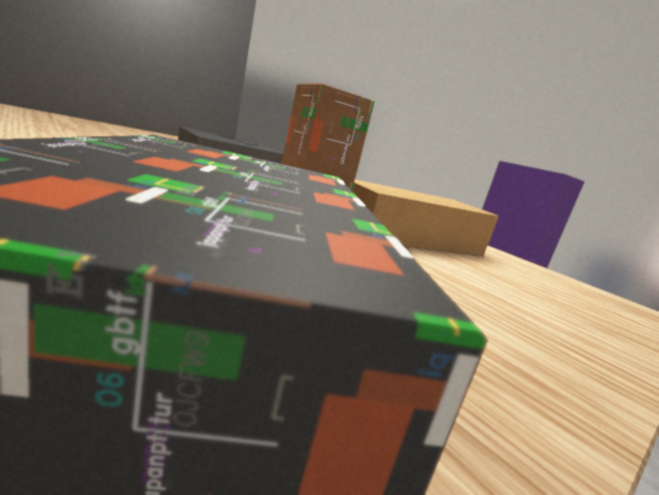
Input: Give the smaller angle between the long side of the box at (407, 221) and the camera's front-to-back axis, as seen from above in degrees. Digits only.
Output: 65
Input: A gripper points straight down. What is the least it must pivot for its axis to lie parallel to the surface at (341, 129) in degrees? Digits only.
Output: 0
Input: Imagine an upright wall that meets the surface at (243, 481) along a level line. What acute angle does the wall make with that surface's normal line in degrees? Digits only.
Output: 90
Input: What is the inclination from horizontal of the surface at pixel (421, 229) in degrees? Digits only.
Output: 90
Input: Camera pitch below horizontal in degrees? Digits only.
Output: 16
